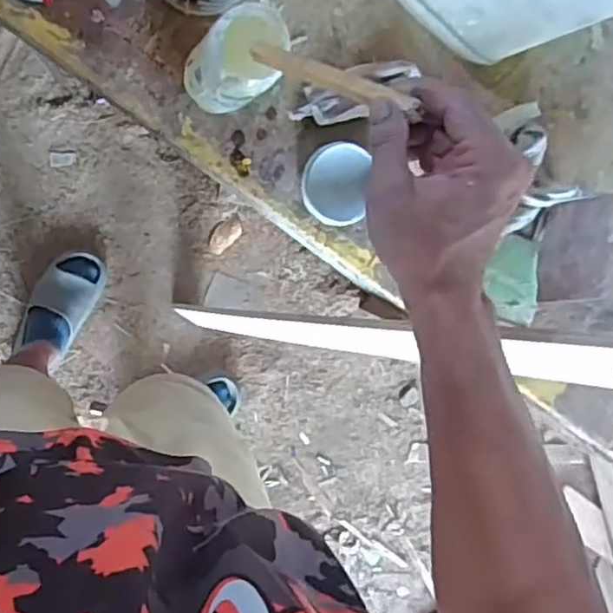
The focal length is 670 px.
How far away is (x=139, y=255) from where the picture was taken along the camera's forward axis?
4.733 feet

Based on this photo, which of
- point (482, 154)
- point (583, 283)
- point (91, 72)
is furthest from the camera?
point (583, 283)

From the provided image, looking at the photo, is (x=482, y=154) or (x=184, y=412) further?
(x=184, y=412)

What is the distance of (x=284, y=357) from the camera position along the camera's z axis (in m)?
1.566

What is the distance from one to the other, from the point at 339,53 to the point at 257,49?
0.174m

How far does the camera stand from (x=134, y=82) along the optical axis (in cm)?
61.0

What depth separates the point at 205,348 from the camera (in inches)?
59.83

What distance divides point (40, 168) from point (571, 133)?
100.2 cm

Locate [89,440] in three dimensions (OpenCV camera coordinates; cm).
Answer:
(-19.9, 12.2, 58.4)

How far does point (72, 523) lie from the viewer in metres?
0.394

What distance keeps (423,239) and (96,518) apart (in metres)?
0.268

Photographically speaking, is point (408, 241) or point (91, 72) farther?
point (91, 72)

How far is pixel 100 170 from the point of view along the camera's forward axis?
1365 mm

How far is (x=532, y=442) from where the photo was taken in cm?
45.6

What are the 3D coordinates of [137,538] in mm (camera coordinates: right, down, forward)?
(-96, 130, 364)

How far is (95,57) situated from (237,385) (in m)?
1.008

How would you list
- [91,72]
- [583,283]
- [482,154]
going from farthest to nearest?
[583,283] > [91,72] > [482,154]

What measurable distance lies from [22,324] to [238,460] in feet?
2.669

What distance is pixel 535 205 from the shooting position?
2.391 feet

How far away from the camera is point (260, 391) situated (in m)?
1.570

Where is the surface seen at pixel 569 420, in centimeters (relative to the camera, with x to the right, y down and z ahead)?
(28.2, 12.8, 82.4)

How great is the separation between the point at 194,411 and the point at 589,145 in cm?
51.9
